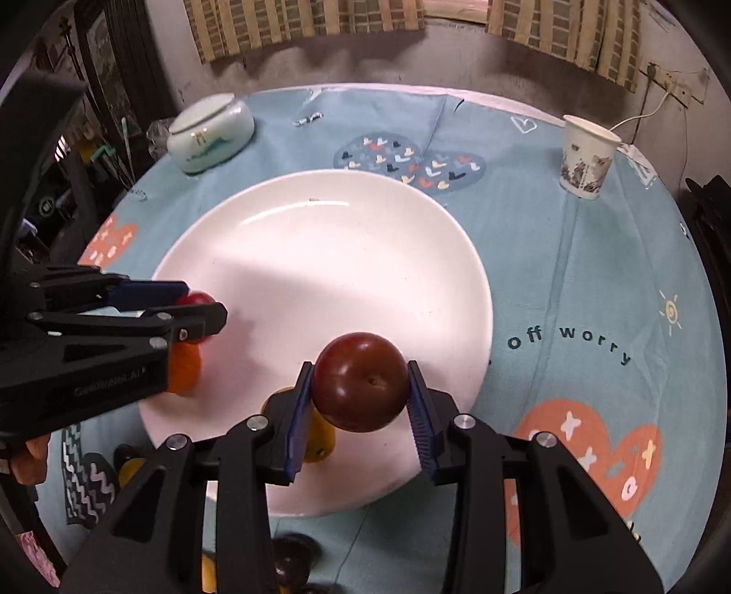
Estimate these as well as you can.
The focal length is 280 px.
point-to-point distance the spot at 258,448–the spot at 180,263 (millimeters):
204
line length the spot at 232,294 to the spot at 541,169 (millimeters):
345
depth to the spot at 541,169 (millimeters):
251
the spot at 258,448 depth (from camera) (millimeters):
67
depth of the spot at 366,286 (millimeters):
194
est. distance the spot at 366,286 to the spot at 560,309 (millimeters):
148
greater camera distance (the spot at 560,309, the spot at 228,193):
spot at 228,193
